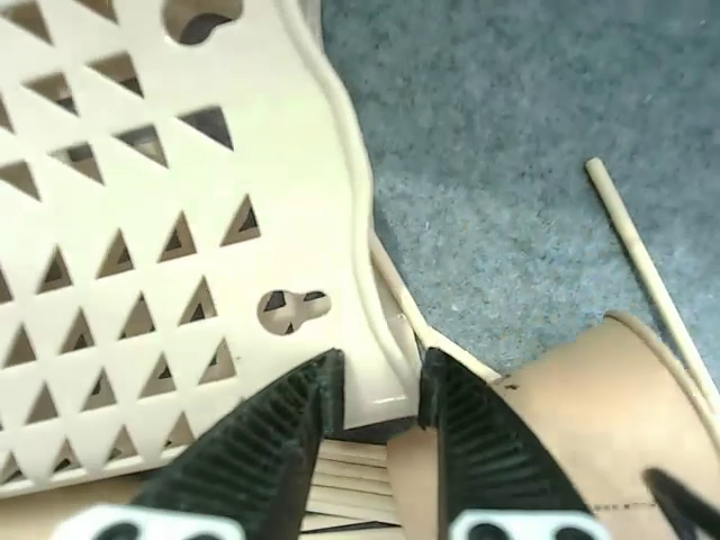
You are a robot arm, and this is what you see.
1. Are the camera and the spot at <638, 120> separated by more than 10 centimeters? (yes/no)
yes
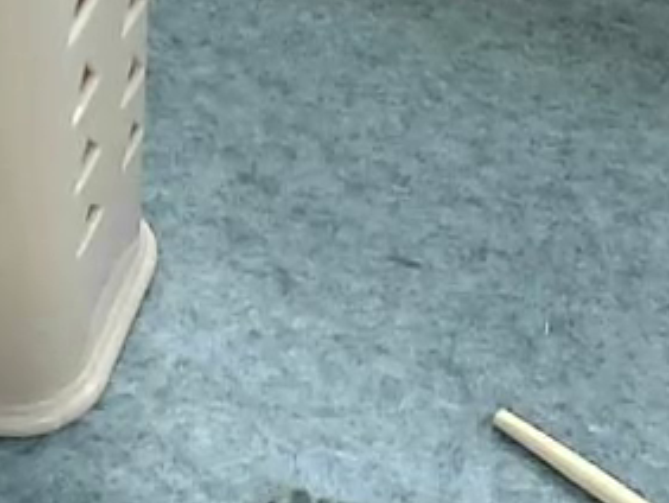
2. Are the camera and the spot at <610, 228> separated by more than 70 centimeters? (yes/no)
no
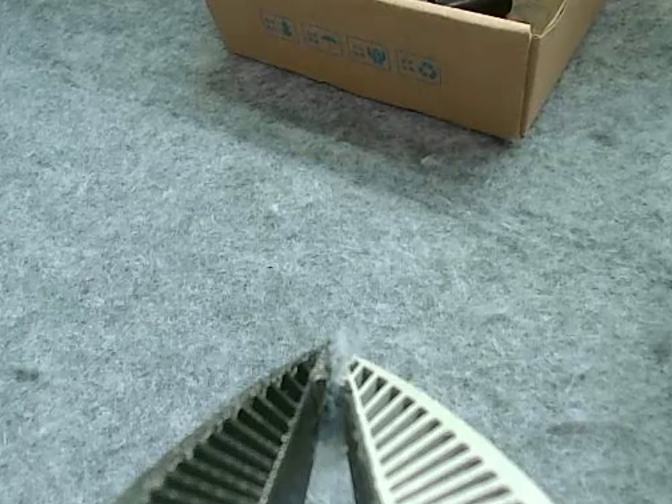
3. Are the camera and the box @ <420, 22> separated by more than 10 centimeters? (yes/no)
yes
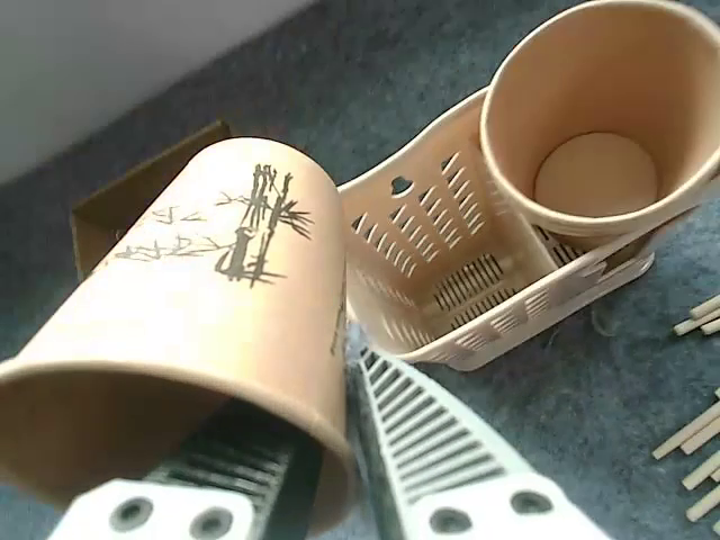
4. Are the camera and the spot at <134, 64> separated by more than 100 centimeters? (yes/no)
no
